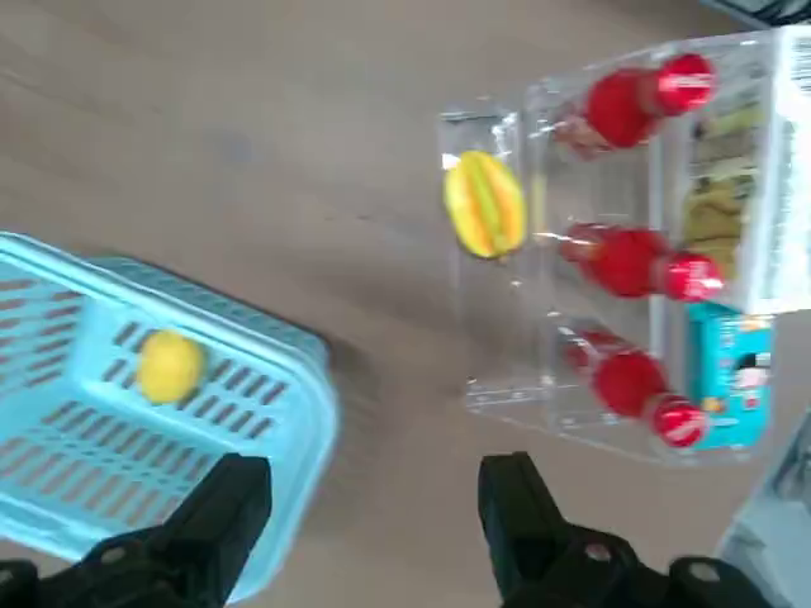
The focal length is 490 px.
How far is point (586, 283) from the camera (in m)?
0.529
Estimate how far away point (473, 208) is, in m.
0.461
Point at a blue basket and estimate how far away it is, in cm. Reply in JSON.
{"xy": [99, 462], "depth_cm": 47.2}
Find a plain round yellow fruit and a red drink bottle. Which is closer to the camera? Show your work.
Plain round yellow fruit: pixel (172, 360), depth ≈ 48.8 cm
Red drink bottle: pixel (631, 262), depth ≈ 31.3 cm
Compare the depths: 31.3 < 48.8
Closer to the camera: red drink bottle
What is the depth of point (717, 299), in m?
0.311
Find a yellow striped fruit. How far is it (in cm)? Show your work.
Position in the image: (485, 205)
Endpoints: (464, 152), (506, 254)
Size in pixels = √((506 - 464)² + (254 - 152)²) = 110 px
True size ≈ 10.4 cm
Distance = focal length × true size / size in pixels = 490 × 10.4 / 110 = 46.3 cm
